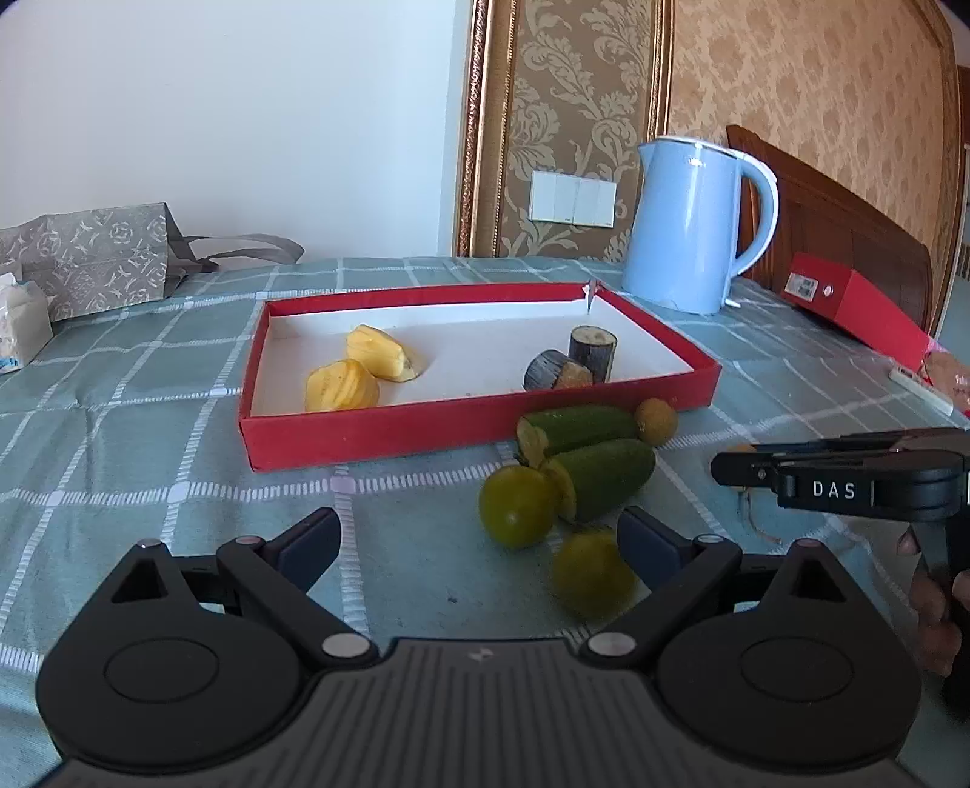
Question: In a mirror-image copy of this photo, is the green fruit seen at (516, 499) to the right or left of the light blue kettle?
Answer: right

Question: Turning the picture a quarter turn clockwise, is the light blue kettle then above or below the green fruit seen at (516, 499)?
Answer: below

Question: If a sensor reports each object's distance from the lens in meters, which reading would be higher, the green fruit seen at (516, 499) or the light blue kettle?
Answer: the light blue kettle

